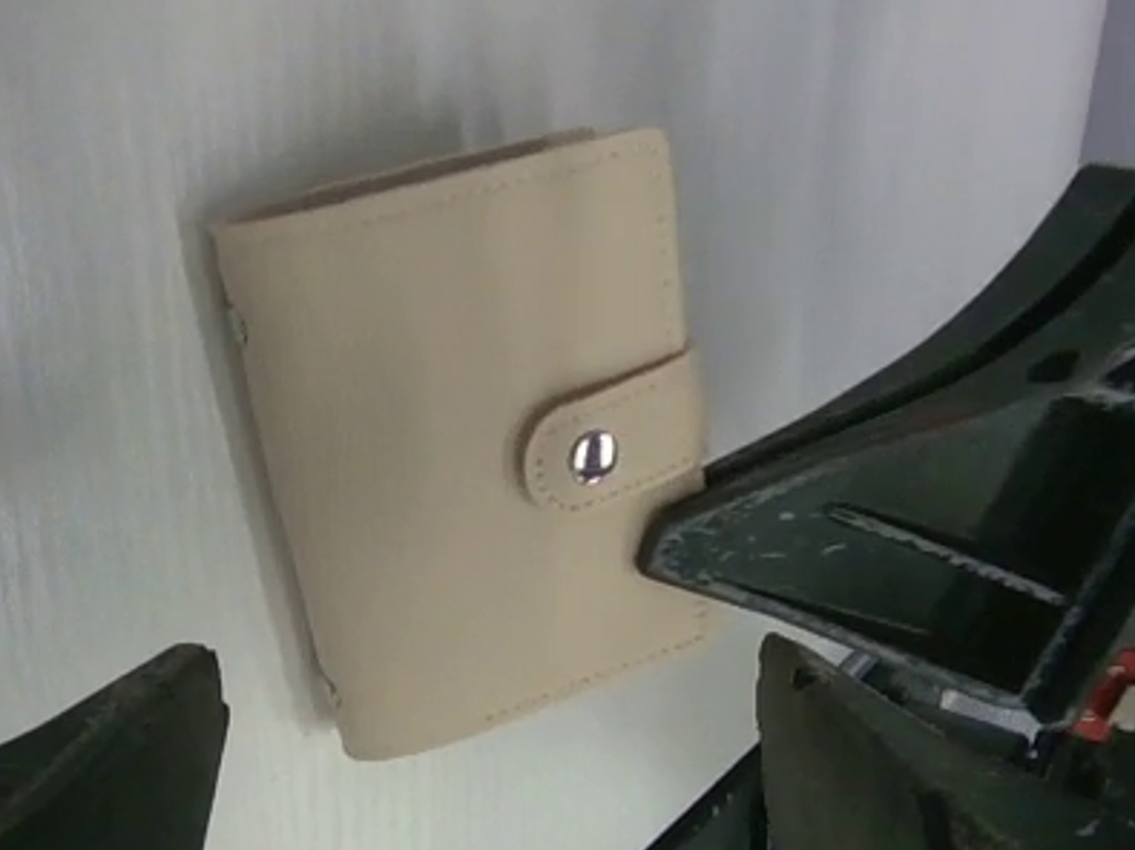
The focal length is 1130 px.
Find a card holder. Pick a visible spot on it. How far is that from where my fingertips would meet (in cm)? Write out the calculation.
Where the fingertips would meet: pixel (484, 672), depth ≈ 14.9 cm
Card holder: pixel (472, 369), depth ≈ 18.9 cm
Ahead = object depth - fingertip depth = 18.9 - 14.9 = 4.0 cm
Right of the fingertips ≈ -0.2 cm
Down from the fingertips ≈ -4.6 cm
Distance = √(ahead² + right² + down²) = √(4.0² + (-0.2)² + (-4.6)²) = 6.1 cm
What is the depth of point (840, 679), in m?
0.13
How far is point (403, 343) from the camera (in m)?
0.18
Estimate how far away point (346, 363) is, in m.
0.18
